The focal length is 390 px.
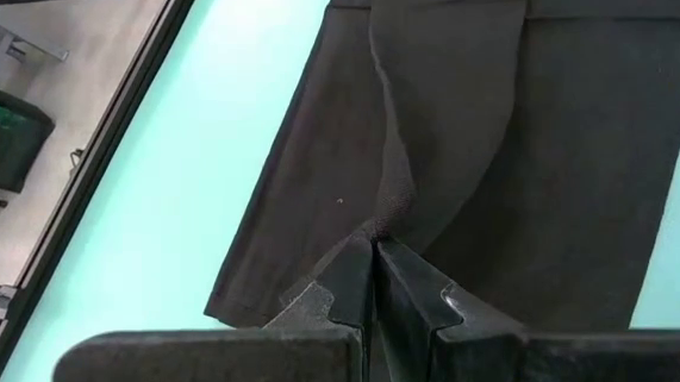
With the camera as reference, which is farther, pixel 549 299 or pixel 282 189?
pixel 282 189

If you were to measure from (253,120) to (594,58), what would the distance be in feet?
0.72

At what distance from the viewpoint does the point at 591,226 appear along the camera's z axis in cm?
17.2

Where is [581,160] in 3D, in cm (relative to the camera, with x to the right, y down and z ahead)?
(11.4, -1.5, 18.2)

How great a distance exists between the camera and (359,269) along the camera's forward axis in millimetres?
82

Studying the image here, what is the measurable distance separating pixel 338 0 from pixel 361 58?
2.46 inches

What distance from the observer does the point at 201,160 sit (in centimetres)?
30.7

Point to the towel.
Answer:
(386, 211)

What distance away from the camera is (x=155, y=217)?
31.1 centimetres

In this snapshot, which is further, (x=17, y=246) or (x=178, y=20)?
(x=17, y=246)

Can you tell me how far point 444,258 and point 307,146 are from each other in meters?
0.12

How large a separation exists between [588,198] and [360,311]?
15.7 cm

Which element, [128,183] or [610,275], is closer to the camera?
[610,275]

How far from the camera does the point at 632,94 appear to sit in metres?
0.18

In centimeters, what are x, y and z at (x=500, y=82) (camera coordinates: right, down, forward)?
(8.6, -5.8, 20.6)

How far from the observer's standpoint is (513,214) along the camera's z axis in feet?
0.61

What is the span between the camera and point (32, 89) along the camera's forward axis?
8.638 feet

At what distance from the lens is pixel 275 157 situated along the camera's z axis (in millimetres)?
267
